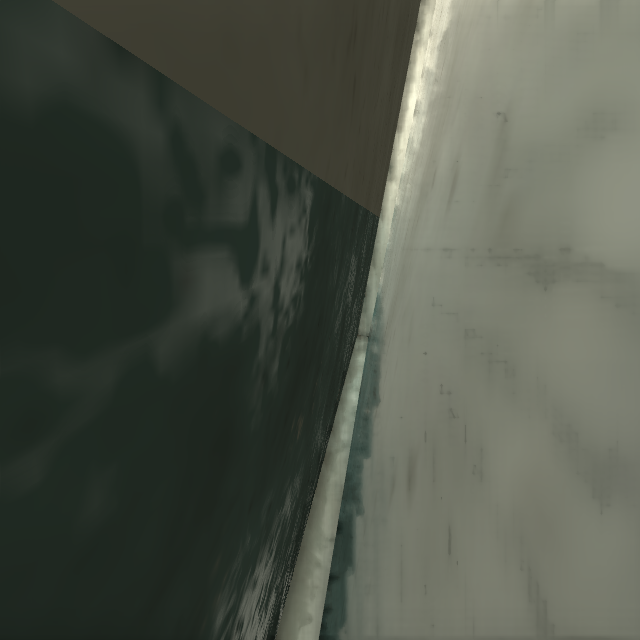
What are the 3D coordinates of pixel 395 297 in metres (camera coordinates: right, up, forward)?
(0.107, 0.032, 0.476)

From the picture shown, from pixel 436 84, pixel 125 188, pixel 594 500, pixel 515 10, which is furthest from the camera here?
pixel 436 84

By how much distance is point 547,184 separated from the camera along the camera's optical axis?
2.80 inches

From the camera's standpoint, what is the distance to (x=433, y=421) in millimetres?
127

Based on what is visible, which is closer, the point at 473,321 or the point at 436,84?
the point at 473,321

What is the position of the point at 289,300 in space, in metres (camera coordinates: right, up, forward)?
(-0.026, 0.017, 0.286)

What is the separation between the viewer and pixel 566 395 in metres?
0.051

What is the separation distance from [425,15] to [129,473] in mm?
3101

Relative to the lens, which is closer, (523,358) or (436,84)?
(523,358)

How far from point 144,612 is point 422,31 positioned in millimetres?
3091

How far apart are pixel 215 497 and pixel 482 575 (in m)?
0.174

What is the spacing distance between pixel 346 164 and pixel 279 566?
66.7cm

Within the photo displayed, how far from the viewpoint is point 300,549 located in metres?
1.015

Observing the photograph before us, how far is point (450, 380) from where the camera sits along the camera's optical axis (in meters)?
0.115

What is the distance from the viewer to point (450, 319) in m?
0.132

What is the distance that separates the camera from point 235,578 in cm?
28.9

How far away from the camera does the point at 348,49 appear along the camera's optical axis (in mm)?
323

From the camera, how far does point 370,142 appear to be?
72.0 centimetres

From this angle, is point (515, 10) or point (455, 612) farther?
point (515, 10)

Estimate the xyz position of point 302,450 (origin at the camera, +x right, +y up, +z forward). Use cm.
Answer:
(-3.1, -23.0, 59.1)

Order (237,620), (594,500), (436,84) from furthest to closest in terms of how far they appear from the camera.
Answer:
(436,84) > (237,620) > (594,500)

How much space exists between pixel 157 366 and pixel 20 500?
49 mm

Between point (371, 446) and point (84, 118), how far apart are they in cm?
38.0
